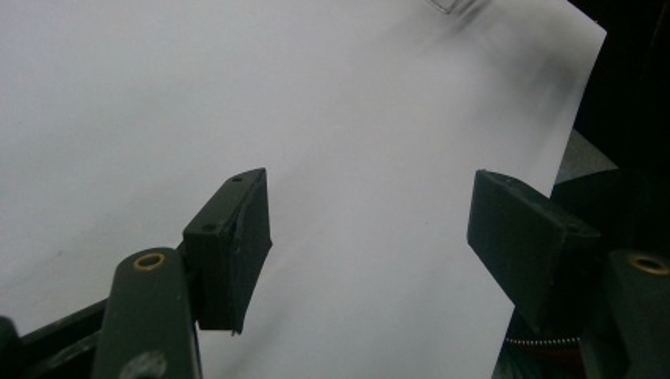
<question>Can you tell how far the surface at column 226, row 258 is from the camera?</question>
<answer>approximately 7.1 cm</answer>
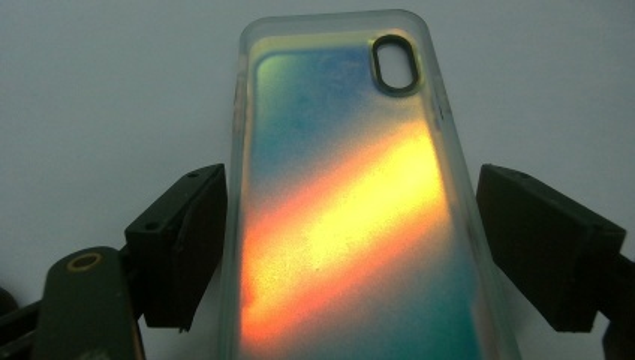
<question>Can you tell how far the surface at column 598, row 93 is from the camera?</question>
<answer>approximately 11.9 cm</answer>
